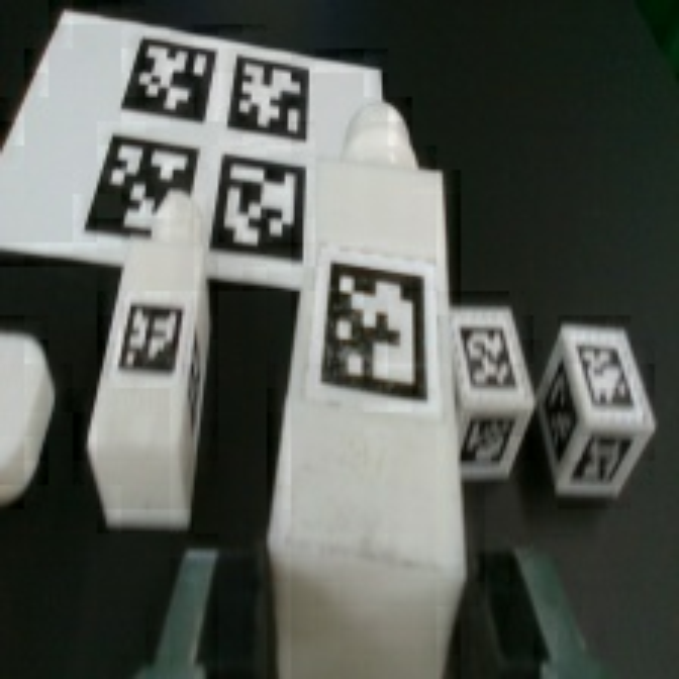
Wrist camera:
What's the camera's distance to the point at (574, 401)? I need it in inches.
8.0
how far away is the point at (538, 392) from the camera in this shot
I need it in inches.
9.2
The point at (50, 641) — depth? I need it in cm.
16.3
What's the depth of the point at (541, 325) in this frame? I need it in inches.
10.0
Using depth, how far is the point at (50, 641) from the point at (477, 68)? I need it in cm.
32.4
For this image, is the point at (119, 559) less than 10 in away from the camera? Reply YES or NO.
YES.
